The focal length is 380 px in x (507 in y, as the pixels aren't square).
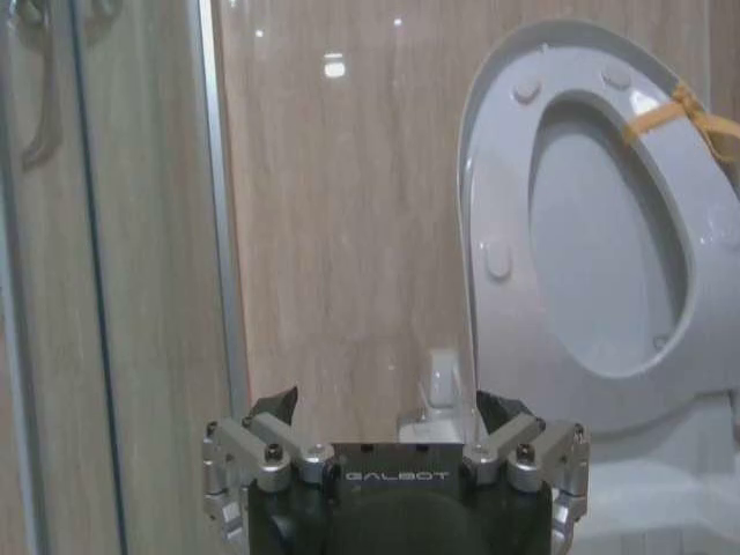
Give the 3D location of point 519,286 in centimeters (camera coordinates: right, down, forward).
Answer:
(19.0, 0.6, 48.4)

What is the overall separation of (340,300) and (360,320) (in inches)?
2.11

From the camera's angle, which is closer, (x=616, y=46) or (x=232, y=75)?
(x=616, y=46)

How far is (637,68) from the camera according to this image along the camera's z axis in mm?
555

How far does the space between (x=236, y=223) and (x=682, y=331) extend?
784 mm

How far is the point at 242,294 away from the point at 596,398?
66.5 cm

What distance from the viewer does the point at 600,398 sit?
48.6 centimetres

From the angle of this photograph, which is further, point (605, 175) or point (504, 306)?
point (605, 175)

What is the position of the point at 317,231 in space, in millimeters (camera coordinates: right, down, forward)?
(-121, -78, 806)

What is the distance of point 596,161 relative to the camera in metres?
0.569

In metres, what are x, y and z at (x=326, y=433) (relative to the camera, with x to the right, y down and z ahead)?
(-0.099, 0.241, 0.786)

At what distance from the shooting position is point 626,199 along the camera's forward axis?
1.835 feet

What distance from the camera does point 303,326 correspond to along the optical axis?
79.7 cm

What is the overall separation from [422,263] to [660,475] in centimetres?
47.4

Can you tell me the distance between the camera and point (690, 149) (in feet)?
1.674

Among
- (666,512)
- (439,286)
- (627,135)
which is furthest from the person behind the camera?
(439,286)

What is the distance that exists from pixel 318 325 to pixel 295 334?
52mm

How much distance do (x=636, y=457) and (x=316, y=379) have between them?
1.831 feet

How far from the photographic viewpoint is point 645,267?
1.791ft

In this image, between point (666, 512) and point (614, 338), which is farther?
point (614, 338)

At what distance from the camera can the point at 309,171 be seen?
81.4 cm

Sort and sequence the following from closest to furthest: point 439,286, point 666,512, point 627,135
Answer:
point 666,512 → point 627,135 → point 439,286

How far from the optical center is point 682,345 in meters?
0.472
